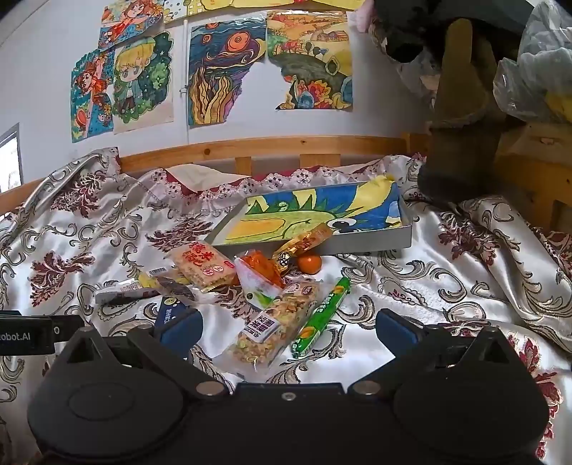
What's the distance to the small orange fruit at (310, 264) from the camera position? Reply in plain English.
The camera depth at the small orange fruit at (310, 264) is 0.352 m.
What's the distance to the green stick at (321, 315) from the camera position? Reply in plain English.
The camera depth at the green stick at (321, 315) is 0.279 m.
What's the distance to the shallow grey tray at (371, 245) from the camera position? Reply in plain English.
The camera depth at the shallow grey tray at (371, 245) is 0.373 m.
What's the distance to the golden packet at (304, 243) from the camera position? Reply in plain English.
The camera depth at the golden packet at (304, 243) is 0.363 m.
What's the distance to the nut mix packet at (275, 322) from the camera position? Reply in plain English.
The camera depth at the nut mix packet at (275, 322) is 0.245 m.
